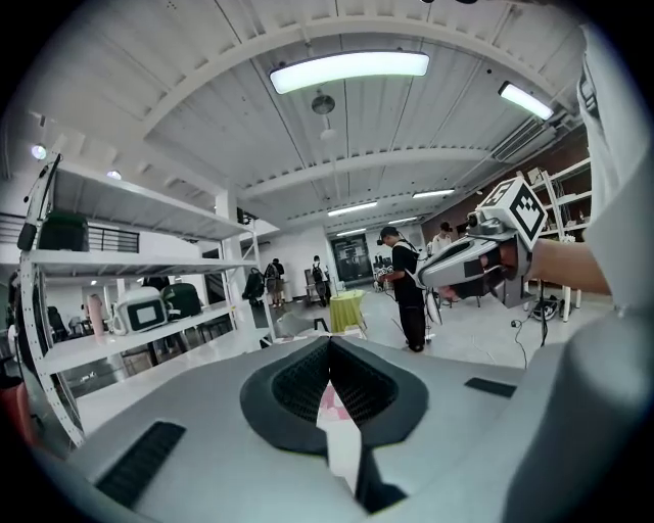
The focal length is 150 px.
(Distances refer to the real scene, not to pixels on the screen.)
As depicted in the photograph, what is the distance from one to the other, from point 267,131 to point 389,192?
11.285 feet

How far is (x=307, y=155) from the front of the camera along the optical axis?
2.064 metres

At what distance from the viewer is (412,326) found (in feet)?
5.093

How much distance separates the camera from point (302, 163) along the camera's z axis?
2242 mm

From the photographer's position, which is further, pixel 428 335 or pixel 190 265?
pixel 428 335

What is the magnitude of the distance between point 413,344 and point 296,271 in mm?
3875

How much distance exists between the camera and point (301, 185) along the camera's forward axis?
286.8 cm

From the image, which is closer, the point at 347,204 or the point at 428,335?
the point at 428,335

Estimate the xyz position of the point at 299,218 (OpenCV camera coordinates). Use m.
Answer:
(-0.827, -1.224, 4.448)

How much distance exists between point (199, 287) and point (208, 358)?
2978 mm

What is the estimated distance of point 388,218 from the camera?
4.885 metres

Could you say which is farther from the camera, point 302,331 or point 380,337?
point 380,337

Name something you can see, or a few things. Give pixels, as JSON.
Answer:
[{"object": "person", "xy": [409, 287]}]

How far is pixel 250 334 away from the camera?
1621mm

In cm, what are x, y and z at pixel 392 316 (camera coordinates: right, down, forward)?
(130.3, 114.4, 285.6)

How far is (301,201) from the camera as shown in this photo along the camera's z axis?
3592 millimetres

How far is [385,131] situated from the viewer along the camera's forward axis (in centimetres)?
174.0

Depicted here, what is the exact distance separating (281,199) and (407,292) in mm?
3086
